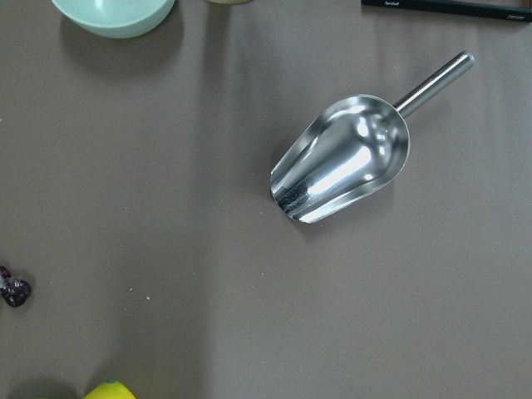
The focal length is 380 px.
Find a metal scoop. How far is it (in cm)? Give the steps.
Position in the image: (352, 151)
Edges: (355, 95), (398, 171)
Size in pixels = √((398 - 355)² + (171 - 95)²) = 87 px
Actual size ≈ 8.7 cm
Distance = focal length × actual size / size in pixels = 380 × 8.7 / 87 = 38.0 cm
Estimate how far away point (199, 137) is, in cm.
41.5
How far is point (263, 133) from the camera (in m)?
0.419
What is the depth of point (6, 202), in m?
0.397
